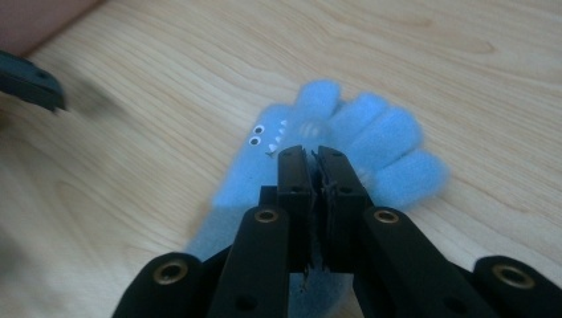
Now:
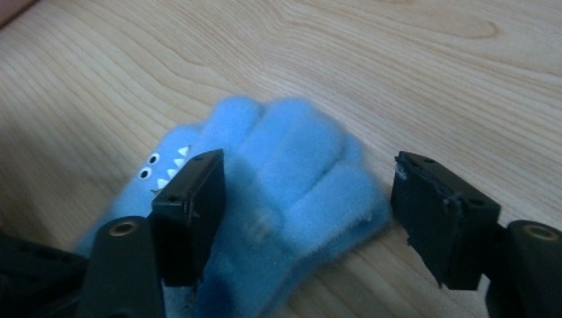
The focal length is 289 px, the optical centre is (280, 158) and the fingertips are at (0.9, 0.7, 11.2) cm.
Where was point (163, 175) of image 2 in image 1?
[273, 141]
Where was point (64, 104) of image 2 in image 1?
[142, 103]
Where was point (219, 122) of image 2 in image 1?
[308, 100]
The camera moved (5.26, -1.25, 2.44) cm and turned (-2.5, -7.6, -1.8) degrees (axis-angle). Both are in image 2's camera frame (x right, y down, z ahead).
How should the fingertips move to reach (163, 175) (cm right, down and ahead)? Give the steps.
In image 1: (273, 141)
Lens distortion: small
Without the rotation = (273, 141) rotated by (2.5, 7.6, 1.8) degrees = (312, 129)
Disparity in x = 312 - 163 = 149 px
Pixels from centre = 312 - 280 = 32 px
Depth = (focal length × move right - pixels from centre × move ahead) / disparity = (289 × 5.26 - 32 × 2.44) / 149 = (1520.14 - 78.08) / 149 = 1442.06 / 149 = 9.7 cm
Right of the camera = (x - centre x) × depth / focal length = (163 - 280) × 9.7 / 289 = -3.9 cm
Down from the camera = (y - centre y) × depth / focal length = (175 - 158) × 9.7 / 289 = 0.6 cm
From the fingertips = (right, down, depth) - fingertips = (-3.9, 0.6, 9.7) - (0.9, 0.7, 11.2) = (-4.8, -0.1, -1.5) cm
If I closed now, would that point be between the fingertips? maybe
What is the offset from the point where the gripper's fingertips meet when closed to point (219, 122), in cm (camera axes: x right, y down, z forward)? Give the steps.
In image 1: (308, 100)
Lens distortion: small
Without the rotation = (308, 100) rotated by (2.5, 7.6, 1.8) degrees = (350, 87)
Disparity in x = 350 - 219 = 131 px
Pixels from centre = 350 - 280 = 70 px
Depth = (focal length × move right - pixels from centre × move ahead) / disparity = (289 × 5.26 - 70 × 2.44) / 131 = (1520.14 - 170.8) / 131 = 1349.34 / 131 = 10.3 cm
Right of the camera = (x - centre x) × depth / focal length = (219 - 280) × 10.3 / 289 = -2.2 cm
Down from the camera = (y - centre y) × depth / focal length = (122 - 158) × 10.3 / 289 = -1.3 cm
From the fingertips = (right, down, depth) - fingertips = (-2.2, -1.3, 10.3) - (0.9, 0.7, 11.2) = (-3.1, -2.0, -0.9) cm
If I closed now, would that point be between the fingertips? no
